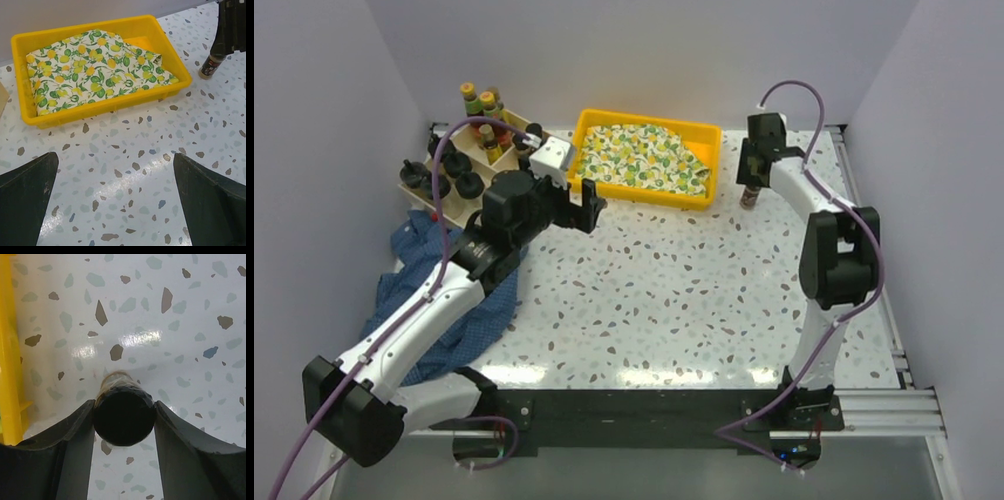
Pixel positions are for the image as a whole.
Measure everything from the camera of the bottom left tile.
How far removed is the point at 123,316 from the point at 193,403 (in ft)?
0.43

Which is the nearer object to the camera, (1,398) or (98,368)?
(1,398)

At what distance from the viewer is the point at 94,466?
0.24m

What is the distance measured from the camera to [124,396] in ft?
0.42

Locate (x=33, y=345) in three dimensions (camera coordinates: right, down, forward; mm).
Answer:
(-97, -35, 220)

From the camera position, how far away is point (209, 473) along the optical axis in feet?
0.17

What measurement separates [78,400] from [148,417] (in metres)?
0.12

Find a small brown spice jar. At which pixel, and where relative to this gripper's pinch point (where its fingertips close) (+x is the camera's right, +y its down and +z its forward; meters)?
[123,414], offset (-0.001, 0.003, -0.021)

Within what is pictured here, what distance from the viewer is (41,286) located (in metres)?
0.21

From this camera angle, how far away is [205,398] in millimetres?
242

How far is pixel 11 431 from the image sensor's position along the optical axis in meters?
0.17

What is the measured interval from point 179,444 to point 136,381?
16.1 centimetres

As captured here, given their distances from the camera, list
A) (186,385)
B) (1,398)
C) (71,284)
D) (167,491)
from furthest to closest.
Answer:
(186,385) > (71,284) > (1,398) > (167,491)

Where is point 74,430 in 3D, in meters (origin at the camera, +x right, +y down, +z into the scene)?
(-0.021, 0.024, 0.088)

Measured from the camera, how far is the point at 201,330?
0.758ft

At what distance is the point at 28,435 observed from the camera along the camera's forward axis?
232 mm

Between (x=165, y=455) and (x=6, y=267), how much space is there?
0.723 ft

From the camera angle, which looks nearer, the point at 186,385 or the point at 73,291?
the point at 73,291
